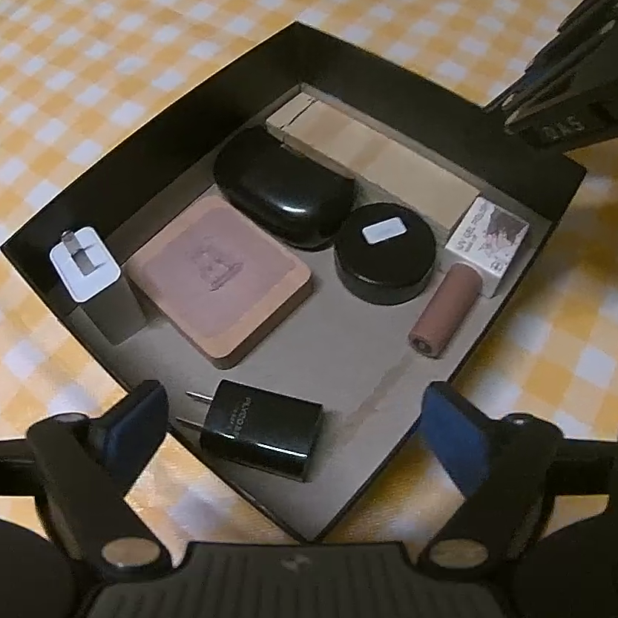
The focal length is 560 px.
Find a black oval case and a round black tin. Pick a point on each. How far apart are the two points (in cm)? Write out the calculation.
Black oval case: pixel (285, 188), depth ≈ 27.3 cm
Round black tin: pixel (385, 251), depth ≈ 26.2 cm
Gap in the image plane ≈ 5.7 cm
Depth gap = 27.3 - 26.2 = 1.1 cm
Straight-line distance = √(gap in the image plane² + depth gap²) = √(5.7² + 1.1²) = 5.8 cm
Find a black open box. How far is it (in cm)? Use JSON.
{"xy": [162, 136], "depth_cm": 26.0}
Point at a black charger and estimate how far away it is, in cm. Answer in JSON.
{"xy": [260, 430], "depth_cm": 21.3}
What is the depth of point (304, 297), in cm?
26.9
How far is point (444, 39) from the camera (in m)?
0.381
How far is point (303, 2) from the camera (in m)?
0.411
